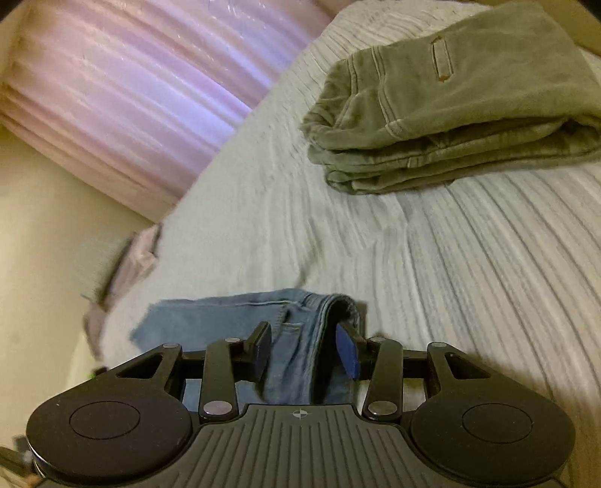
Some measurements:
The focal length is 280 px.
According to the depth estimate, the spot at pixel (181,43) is 102.5 cm from the camera.
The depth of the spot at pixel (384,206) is 22.6 cm.
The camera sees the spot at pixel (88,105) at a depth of 119.4 cm.
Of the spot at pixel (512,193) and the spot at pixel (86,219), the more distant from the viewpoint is the spot at pixel (86,219).
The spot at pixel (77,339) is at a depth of 127.3 cm.
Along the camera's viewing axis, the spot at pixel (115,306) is 106.1 cm out.
